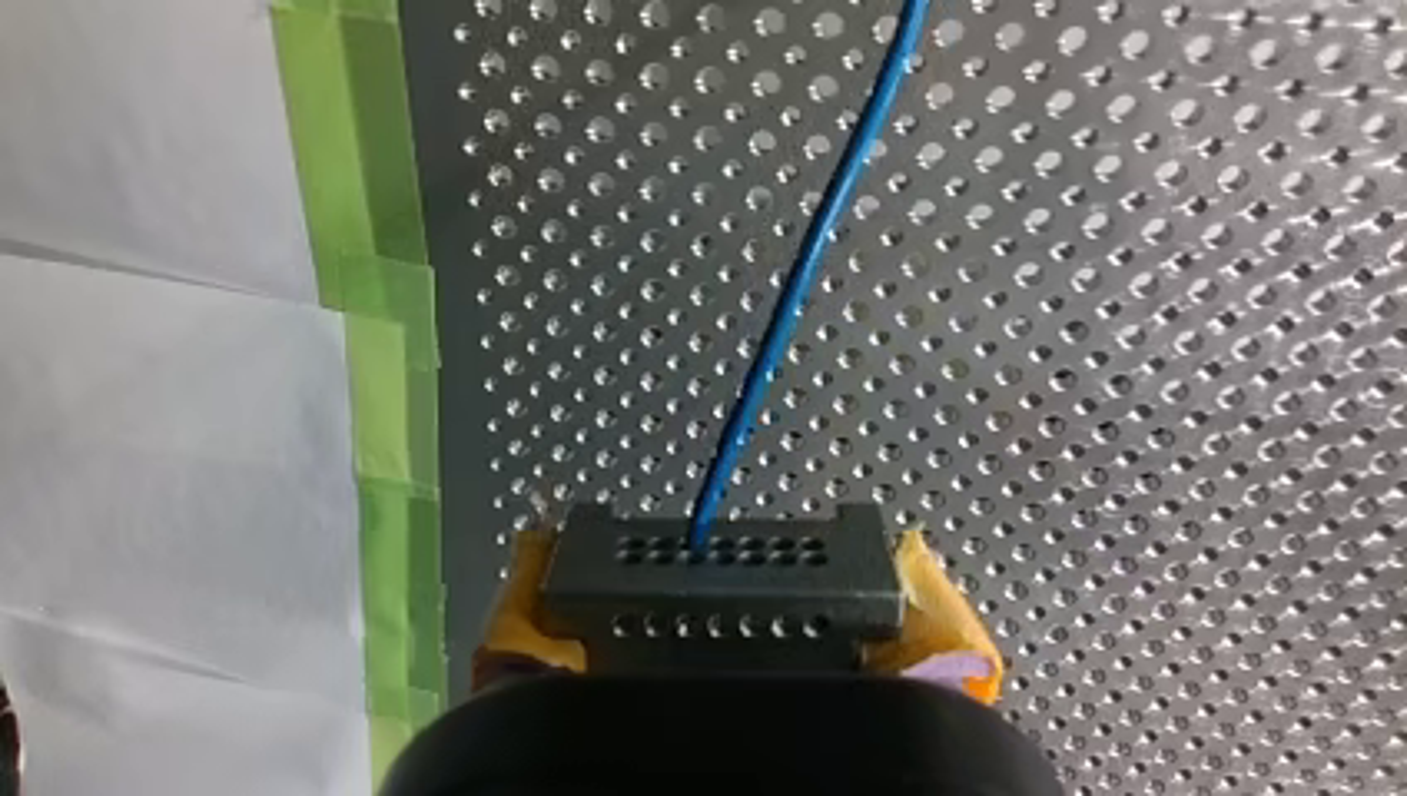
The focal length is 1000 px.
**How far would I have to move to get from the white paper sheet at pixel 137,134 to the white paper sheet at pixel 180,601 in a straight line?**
0.259 m

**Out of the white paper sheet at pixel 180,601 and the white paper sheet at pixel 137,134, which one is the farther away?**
the white paper sheet at pixel 180,601

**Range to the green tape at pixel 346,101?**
0.380 m

